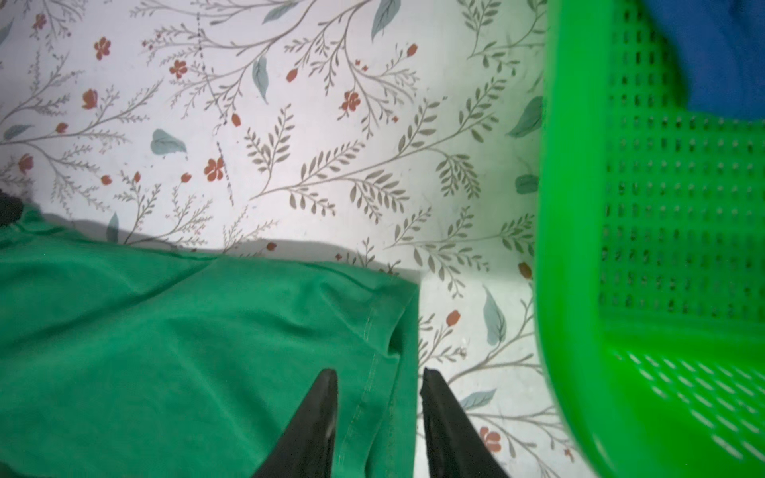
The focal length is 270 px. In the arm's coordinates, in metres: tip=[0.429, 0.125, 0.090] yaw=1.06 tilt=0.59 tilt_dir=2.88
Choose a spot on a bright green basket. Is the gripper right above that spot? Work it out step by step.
Bright green basket: at (652, 241)
Spot straight below the gripper: (395, 335)
Gap right in the image ≈ 0.139 m
Gap up in the image ≈ 0.050 m
Image right, in the arm's axes = (cos(yaw), sin(yaw)) = (cos(1.06), sin(1.06)) = (0.489, 0.872)
Image up, in the arm's axes = (-sin(yaw), cos(yaw)) = (-0.872, 0.489)
Move = gap right * image right + gap up * image up = 0.139 * (0.489, 0.872) + 0.050 * (-0.872, 0.489) = (0.024, 0.146) m
Goal = tip + move = (0.429, 0.125) + (0.024, 0.146) = (0.453, 0.271) m
Length of the move = sqrt(0.024^2 + 0.146^2) = 0.148 m
Lined up (within 0.02 m)? 0.148 >= 0.02, so no
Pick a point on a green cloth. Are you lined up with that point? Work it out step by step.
Green cloth: at (165, 355)
Spot straight below the gripper: (395, 335)
Gap right in the image ≈ -0.159 m
Gap up in the image ≈ -0.019 m
Image right, in the arm's axes = (cos(yaw), sin(yaw)) = (cos(1.06), sin(1.06)) = (0.489, 0.872)
Image up, in the arm's axes = (-sin(yaw), cos(yaw)) = (-0.872, 0.489)
Move = gap right * image right + gap up * image up = -0.159 * (0.489, 0.872) + (-0.019) * (-0.872, 0.489) = (-0.061, -0.148) m
Goal = tip + move = (0.429, 0.125) + (-0.061, -0.148) = (0.368, -0.023) m
Length of the move = sqrt((-0.061)^2 + (-0.148)^2) = 0.160 m
Lined up (within 0.02 m)? 0.160 >= 0.02, so no
